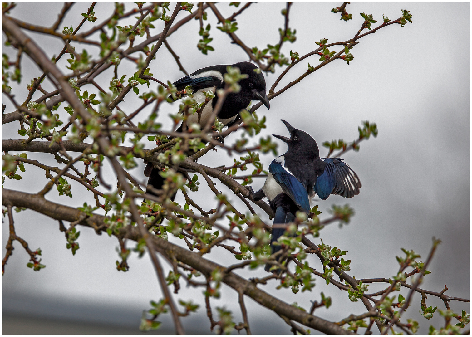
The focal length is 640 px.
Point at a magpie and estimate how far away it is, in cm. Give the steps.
Location: (302, 180)
Opposite edges: (266, 269), (323, 159)
Size in the image = √((323 − 266)² + (269 − 159)²) = 124 px
True size ≈ 26.0 cm
Depth = focal length × true size / size in the image = 640 × 26.0 / 124 = 134.2 cm
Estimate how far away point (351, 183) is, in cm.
134.1
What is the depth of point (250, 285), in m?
0.87
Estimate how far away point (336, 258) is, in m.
1.07
